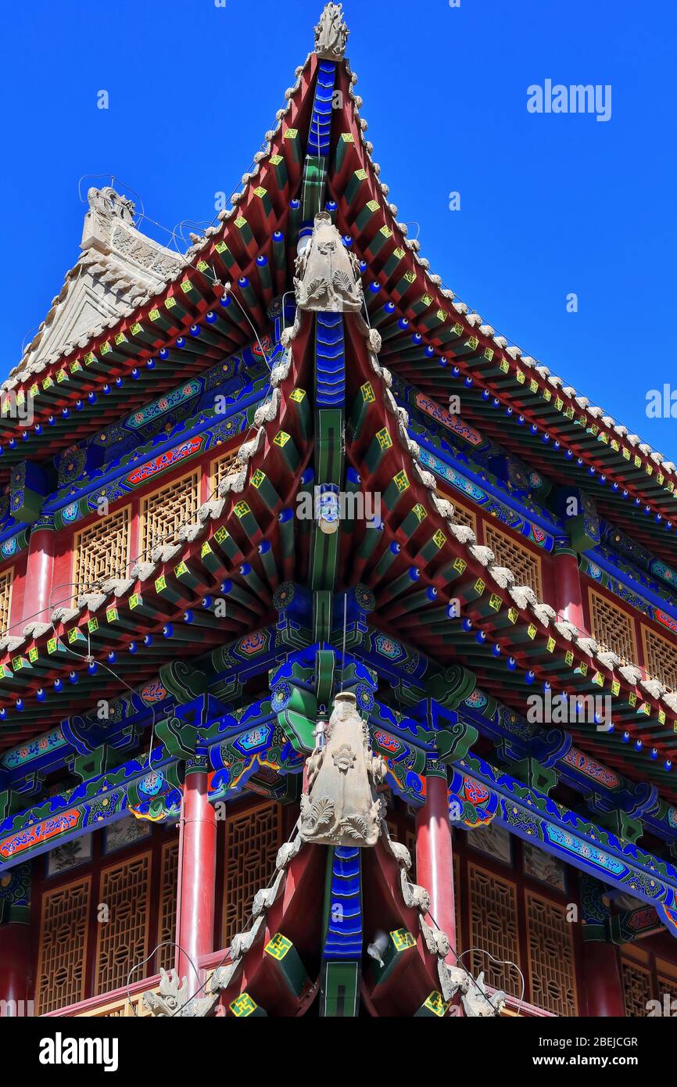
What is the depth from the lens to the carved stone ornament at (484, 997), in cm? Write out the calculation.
Opposite edges: (461, 996), (507, 996)
True size across the line of sight ≈ 29.4 cm
Apparent size = 507 - 461 = 46 px
Focal length ≈ 1810 px
Depth = focal length * true size / apparent size = 1810 * 29.4 / 46 = 1156.8 cm
